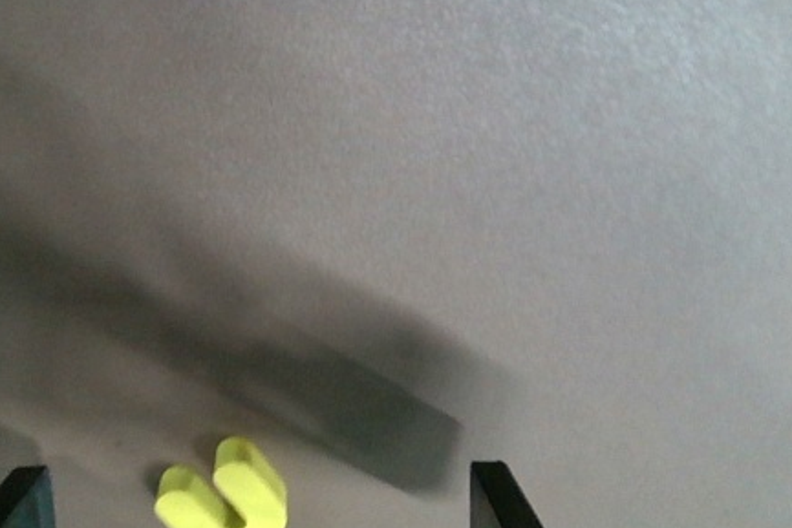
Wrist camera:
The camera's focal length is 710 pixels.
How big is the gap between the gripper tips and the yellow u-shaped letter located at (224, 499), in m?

0.013 m.

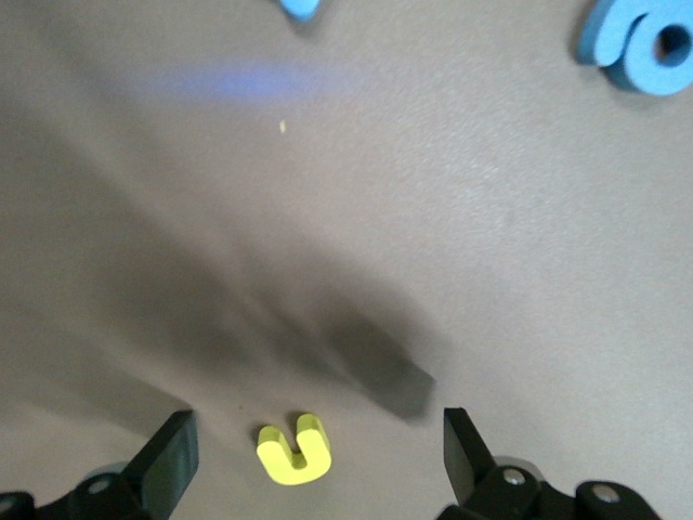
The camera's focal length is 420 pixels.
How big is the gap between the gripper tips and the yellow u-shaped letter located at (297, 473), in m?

0.023 m.

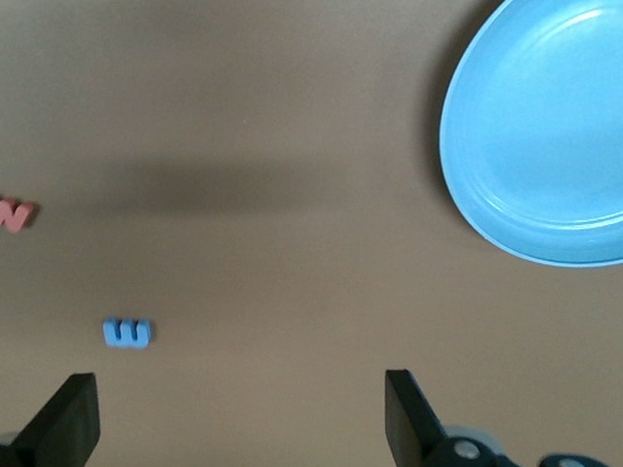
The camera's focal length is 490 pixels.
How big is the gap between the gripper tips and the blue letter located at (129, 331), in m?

0.253 m.

